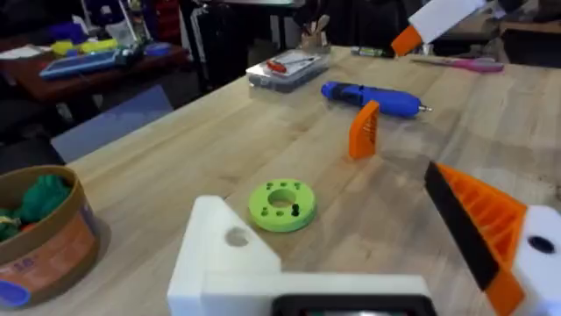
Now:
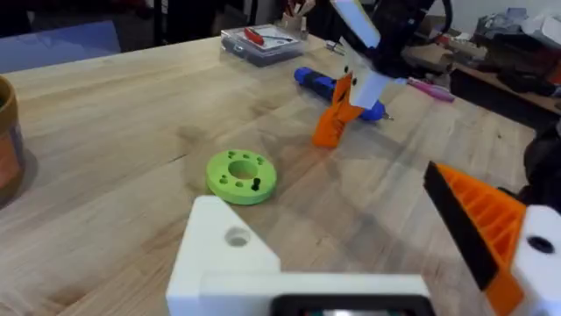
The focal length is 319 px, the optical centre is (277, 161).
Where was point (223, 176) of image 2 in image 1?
[264, 208]
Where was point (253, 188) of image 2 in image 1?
[294, 214]
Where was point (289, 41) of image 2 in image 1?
[311, 60]
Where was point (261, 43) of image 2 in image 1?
[284, 71]
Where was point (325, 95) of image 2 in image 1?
[356, 103]
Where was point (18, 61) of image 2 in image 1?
[95, 140]
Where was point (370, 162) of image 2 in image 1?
[413, 161]
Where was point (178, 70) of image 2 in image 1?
[214, 117]
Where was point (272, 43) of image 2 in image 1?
[294, 67]
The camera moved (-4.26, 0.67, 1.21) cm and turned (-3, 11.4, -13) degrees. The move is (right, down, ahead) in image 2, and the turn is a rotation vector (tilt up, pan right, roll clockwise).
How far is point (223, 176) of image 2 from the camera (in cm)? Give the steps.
Same point in image 1: (264, 208)
Lens distortion: small
With the camera's turn undone = (264, 208) rotated by (3, -11.4, 13) degrees = (191, 181)
Parallax in x = 191 − 223 = -32 px
Pixels from centre = 191 − 277 = -86 px
Depth = (focal length × move right − pixels from centre × move ahead) ÷ parallax = (319 × (-4.26) − (-86) × 1.21) ÷ (-32) = (-1358.94 − (-104.06)) ÷ (-32) = -1254.88 ÷ (-32) = 39.2 cm
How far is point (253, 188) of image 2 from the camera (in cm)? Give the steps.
Same point in image 1: (294, 214)
Lens distortion: small
With the camera's turn undone = (294, 214) rotated by (3, -11.4, 13) degrees = (220, 193)
Parallax in x = 220 − 253 = -33 px
Pixels from centre = 220 − 277 = -57 px
Depth = (focal length × move right − pixels from centre × move ahead) ÷ parallax = (319 × (-4.26) − (-57) × 1.21) ÷ (-33) = (-1358.94 − (-68.97)) ÷ (-33) = -1289.97 ÷ (-33) = 39.1 cm
